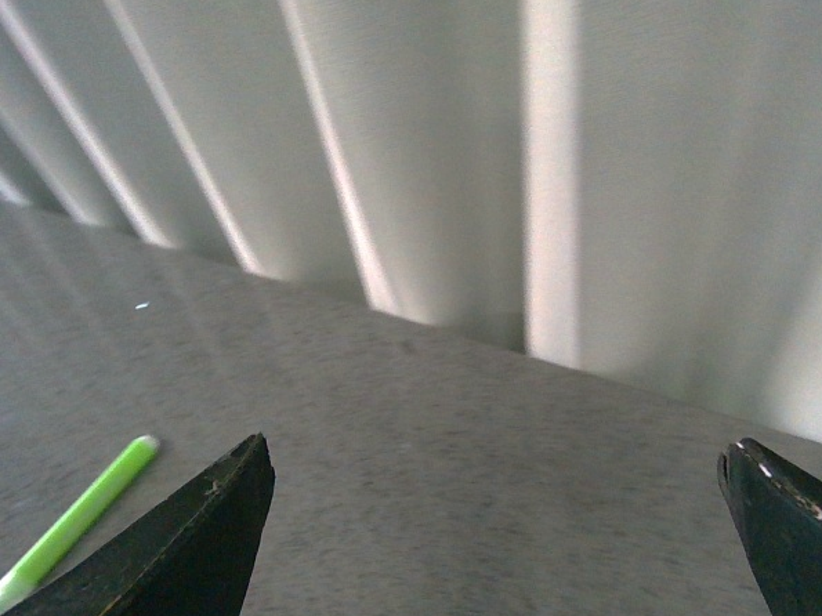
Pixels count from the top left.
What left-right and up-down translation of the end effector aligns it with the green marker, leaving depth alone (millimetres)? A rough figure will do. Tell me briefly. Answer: Just 248 mm left and 210 mm down.
